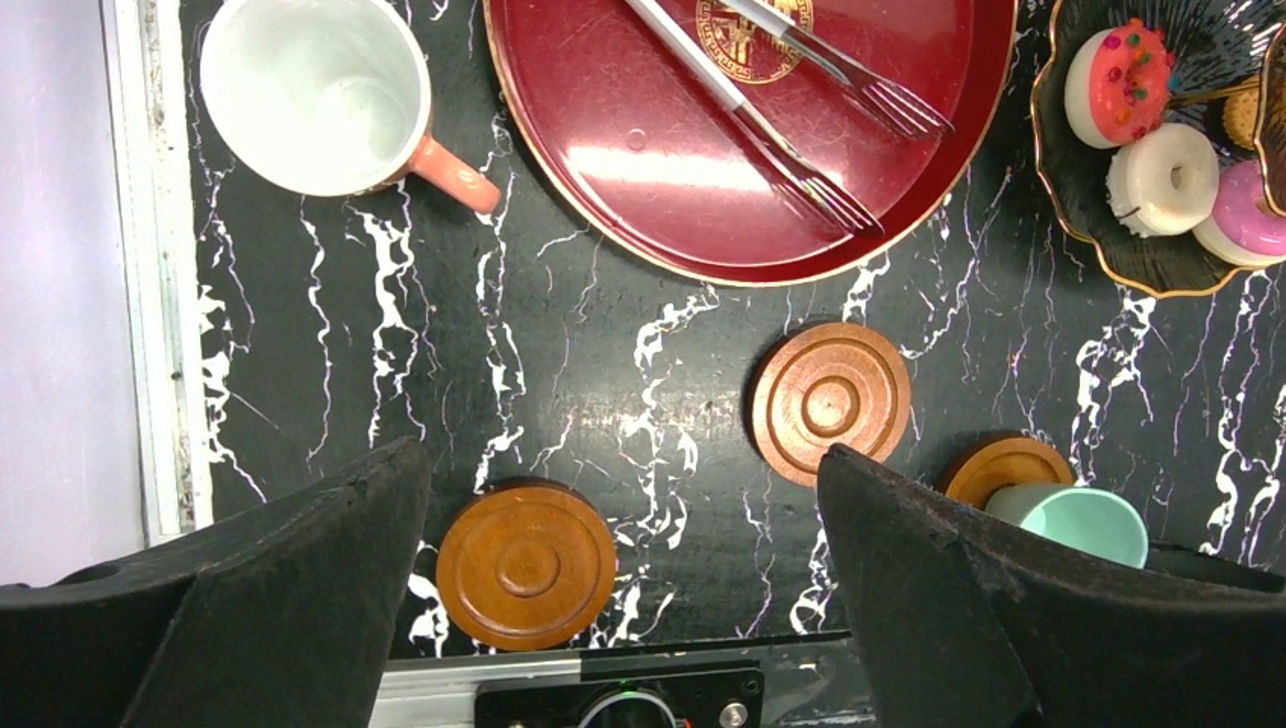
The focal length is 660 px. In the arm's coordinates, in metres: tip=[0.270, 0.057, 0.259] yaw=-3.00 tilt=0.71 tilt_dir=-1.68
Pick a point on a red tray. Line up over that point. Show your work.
Red tray: at (640, 150)
Spot straight below the gripper: (539, 322)
Offset right in the picture ≈ 0.059 m
Offset up in the picture ≈ 0.097 m
Picture right, in the arm's axes = (cos(yaw), sin(yaw)) = (cos(-3.00), sin(-3.00)) = (-0.990, -0.141)
Picture up, in the arm's axes = (-sin(yaw), cos(yaw)) = (0.141, -0.990)
Move = offset right · picture right + offset up · picture up = 0.059 · (-0.990, -0.141) + 0.097 · (0.141, -0.990) = (-0.045, -0.104) m
New position = tip + move = (0.270, 0.057) + (-0.045, -0.104) = (0.225, -0.047) m
Distance to move = √((-0.045)² + (-0.104)²) = 0.113 m
Lined up to begin with (within 0.02 m)? 0.113 ≥ 0.02, so no
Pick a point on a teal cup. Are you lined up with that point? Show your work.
Teal cup: at (1086, 519)
Spot straight below the gripper: (539, 322)
Offset right in the picture ≈ 0.340 m
Offset up in the picture ≈ -0.126 m
Picture right, in the arm's axes = (cos(yaw), sin(yaw)) = (cos(-3.00), sin(-3.00)) = (-0.990, -0.141)
Picture up, in the arm's axes = (-sin(yaw), cos(yaw)) = (0.141, -0.990)
Move = offset right · picture right + offset up · picture up = 0.340 · (-0.990, -0.141) + (-0.126) · (0.141, -0.990) = (-0.354, 0.077) m
New position = tip + move = (0.270, 0.057) + (-0.354, 0.077) = (-0.084, 0.134) m
Distance to move = √((-0.354)² + 0.077²) = 0.362 m
Lined up (within 0.02 m)? 0.362 ≥ 0.02, so no
